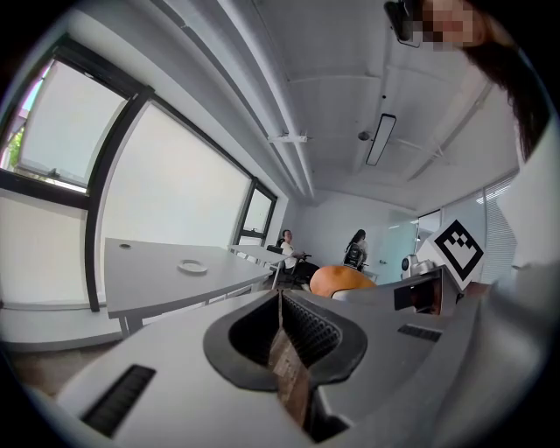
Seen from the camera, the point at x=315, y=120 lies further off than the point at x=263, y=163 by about 0.45 m.
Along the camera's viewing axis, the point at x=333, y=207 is 3.24 m out.
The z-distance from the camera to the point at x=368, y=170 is 2.98 m.
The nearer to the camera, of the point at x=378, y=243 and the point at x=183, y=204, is the point at x=183, y=204.
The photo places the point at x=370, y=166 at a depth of 2.80 m.
